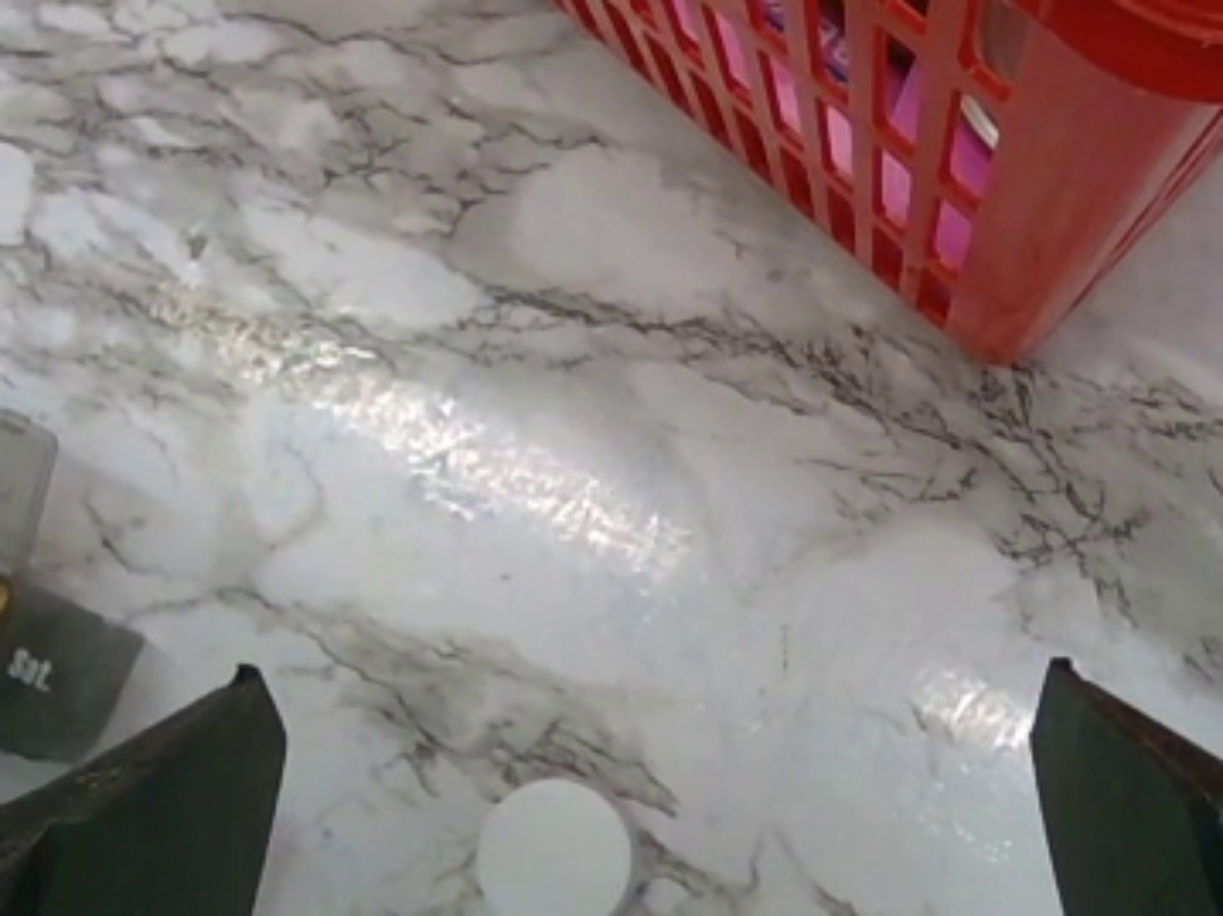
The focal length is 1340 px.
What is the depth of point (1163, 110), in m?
0.16
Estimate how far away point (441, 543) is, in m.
0.35
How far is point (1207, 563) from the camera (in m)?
0.33
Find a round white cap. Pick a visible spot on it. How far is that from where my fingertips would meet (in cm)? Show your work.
Where the fingertips would meet: at (652, 715), depth ≈ 14.9 cm
Round white cap: at (556, 856), depth ≈ 32.5 cm
Forward = object depth - fingertip depth = 32.5 - 14.9 = 17.6 cm
Right of the fingertips ≈ -3.1 cm
Down from the fingertips ≈ 5.8 cm
Distance = √(forward² + right² + down²) = √(17.6² + (-3.1)² + 5.8²) = 18.8 cm
